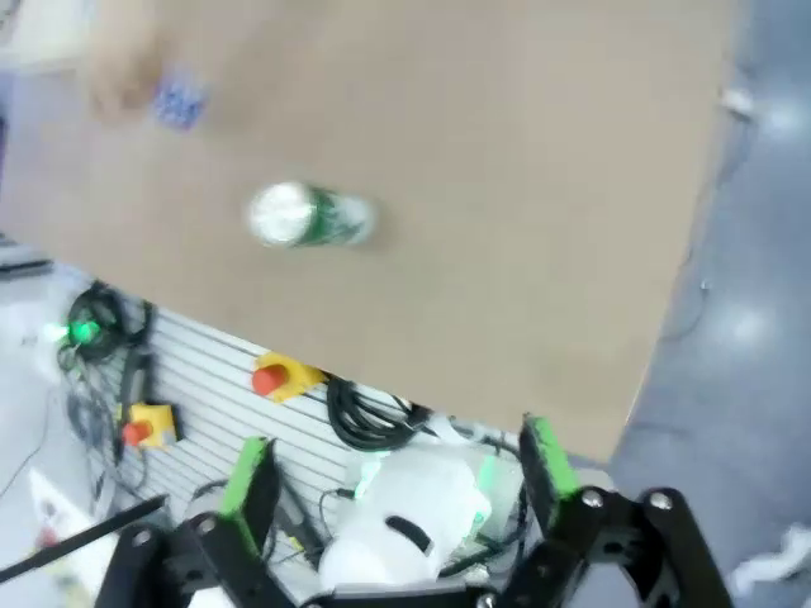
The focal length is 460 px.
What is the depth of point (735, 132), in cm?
104.6
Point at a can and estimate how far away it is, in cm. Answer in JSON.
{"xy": [294, 214], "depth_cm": 33.1}
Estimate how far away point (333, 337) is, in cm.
48.6
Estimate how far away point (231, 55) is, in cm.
47.4
